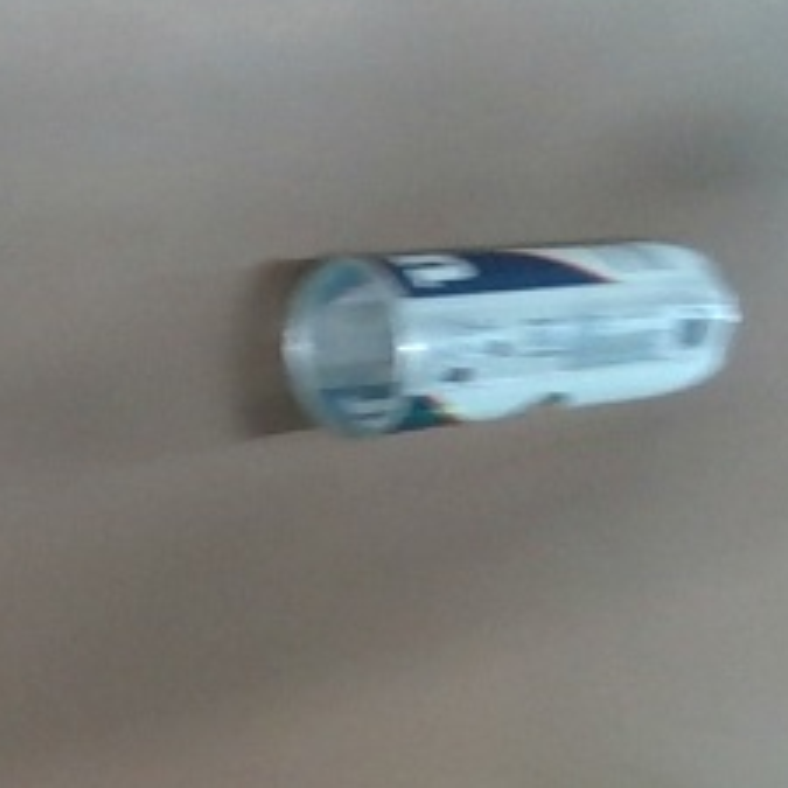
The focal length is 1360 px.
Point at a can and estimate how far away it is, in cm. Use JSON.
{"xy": [404, 341], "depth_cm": 54.2}
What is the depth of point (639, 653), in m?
0.792
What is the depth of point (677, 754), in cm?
84.5
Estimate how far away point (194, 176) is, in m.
0.543
